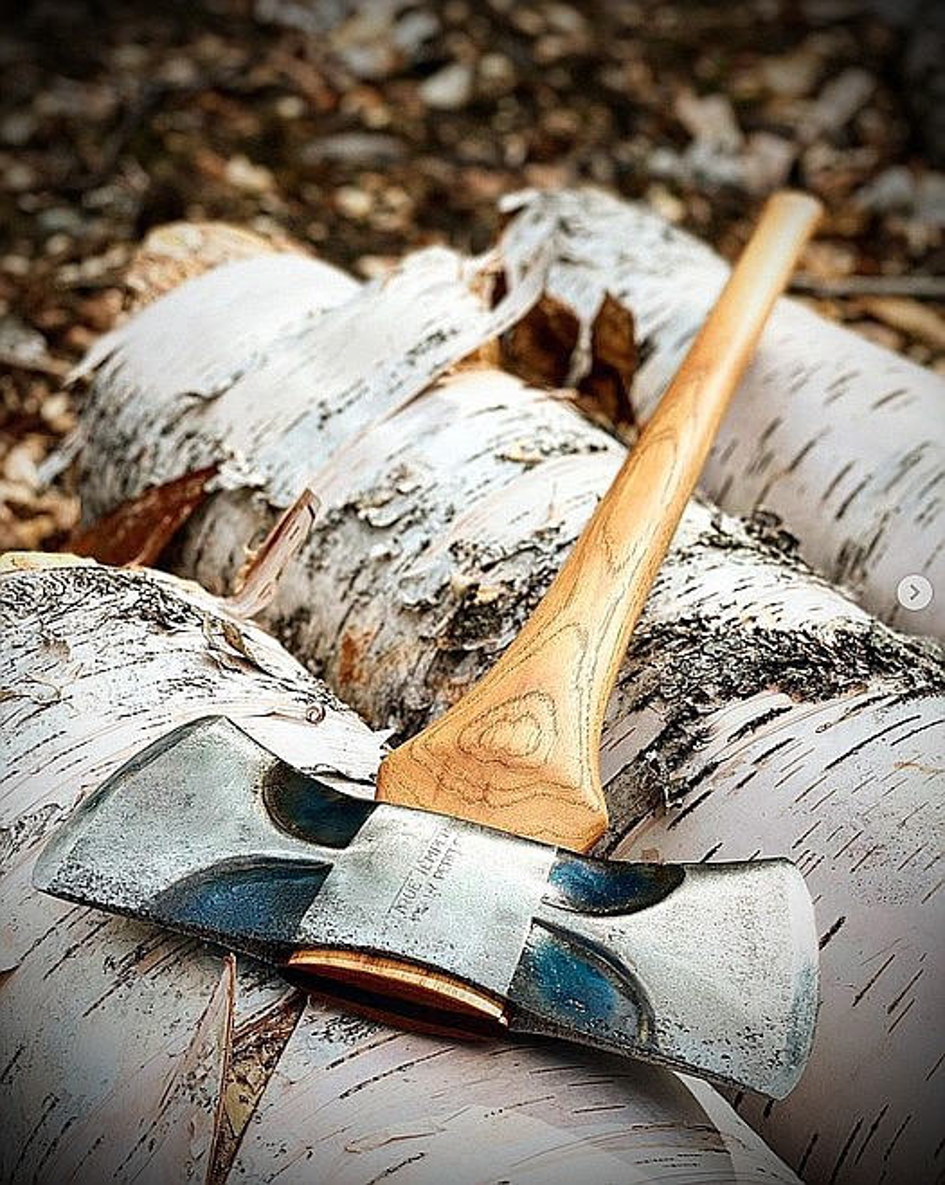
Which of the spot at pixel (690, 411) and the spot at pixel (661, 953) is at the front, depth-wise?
The spot at pixel (661, 953) is closer.
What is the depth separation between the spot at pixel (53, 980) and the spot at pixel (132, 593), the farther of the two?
Roughly 16.3 cm farther from the camera.
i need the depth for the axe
It's roughly 85.4 cm from the lens.
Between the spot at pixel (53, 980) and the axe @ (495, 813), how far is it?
Approximately 19.2 cm.
